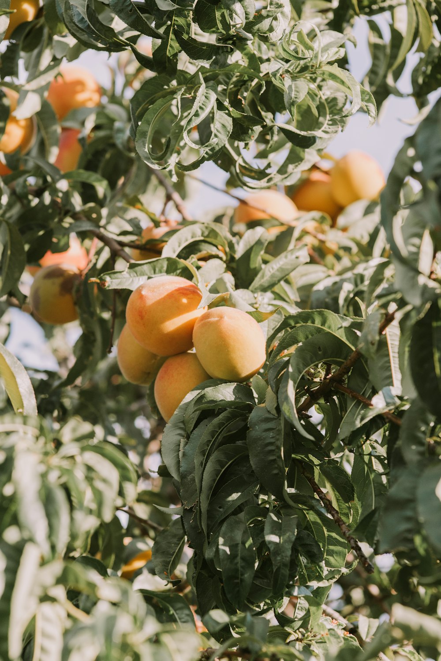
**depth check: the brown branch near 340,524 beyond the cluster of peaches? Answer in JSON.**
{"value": false}

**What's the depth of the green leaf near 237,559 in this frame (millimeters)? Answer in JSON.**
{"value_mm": 752}

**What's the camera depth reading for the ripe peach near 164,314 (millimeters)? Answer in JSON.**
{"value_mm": 900}

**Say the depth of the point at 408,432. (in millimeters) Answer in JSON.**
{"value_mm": 680}

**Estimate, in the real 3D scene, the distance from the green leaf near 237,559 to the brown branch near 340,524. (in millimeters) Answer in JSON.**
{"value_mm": 91}

